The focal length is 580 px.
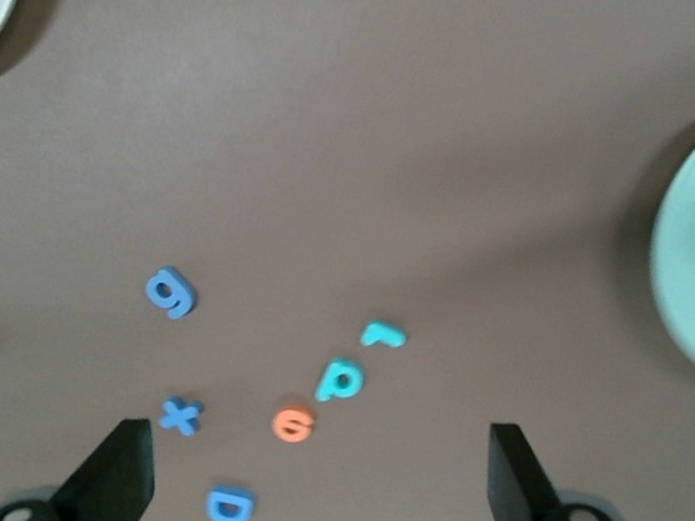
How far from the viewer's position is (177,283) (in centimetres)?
38.5

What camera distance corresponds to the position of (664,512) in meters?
0.416

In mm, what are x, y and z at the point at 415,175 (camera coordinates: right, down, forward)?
(43, -54, 359)

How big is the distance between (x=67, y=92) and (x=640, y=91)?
35.6 cm

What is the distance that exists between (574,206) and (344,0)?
19.0 centimetres

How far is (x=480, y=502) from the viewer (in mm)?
426

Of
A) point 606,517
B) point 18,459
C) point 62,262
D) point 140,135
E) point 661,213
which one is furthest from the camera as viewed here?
point 18,459

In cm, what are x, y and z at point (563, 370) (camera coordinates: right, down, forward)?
(14.7, 7.5, 39.0)

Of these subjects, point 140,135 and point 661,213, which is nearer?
point 661,213

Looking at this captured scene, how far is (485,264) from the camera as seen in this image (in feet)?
1.223

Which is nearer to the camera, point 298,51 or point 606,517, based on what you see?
point 606,517

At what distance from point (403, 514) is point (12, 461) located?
0.977 ft

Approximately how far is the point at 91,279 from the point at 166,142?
0.365ft

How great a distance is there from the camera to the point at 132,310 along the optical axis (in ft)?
1.319

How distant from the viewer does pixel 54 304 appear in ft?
1.332

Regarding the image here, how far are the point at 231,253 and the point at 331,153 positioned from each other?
95mm

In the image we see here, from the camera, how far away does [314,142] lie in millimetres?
358

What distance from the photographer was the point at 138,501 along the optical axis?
0.147 meters

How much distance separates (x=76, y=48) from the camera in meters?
0.353

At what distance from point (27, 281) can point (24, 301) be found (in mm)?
15

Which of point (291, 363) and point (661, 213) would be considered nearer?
point (661, 213)

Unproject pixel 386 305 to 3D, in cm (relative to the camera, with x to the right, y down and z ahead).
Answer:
(2.6, 3.0, 38.7)

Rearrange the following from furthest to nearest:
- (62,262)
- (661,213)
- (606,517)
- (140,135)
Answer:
(62,262)
(140,135)
(661,213)
(606,517)
